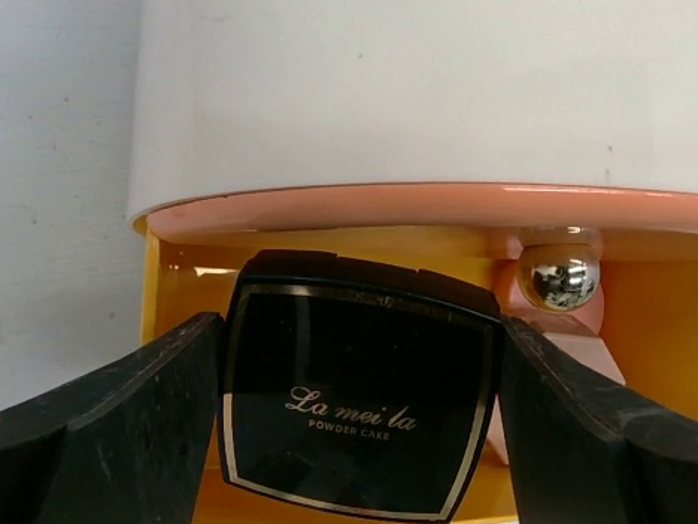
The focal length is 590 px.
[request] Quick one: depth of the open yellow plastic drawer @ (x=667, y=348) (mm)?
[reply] 245 millimetres
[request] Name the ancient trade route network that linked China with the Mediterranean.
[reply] the Silk Road
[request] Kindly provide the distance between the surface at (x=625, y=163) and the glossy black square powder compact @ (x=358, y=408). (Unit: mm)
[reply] 80 millimetres
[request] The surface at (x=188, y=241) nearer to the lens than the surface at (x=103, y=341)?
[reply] yep
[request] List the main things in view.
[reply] powder compact, gripper fingers, open drawer, shiny knob, white cabinet top
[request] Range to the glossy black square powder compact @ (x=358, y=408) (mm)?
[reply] 136 millimetres
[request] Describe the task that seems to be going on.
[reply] The gripper seems to be putting a powder compact into an open drawer or taking it out.
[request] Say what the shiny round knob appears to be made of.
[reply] It seems to be made of polished metal or plastic with a metallic coating.
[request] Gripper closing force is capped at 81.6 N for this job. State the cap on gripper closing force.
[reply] The gripper closing force is capped at 81.6 N.
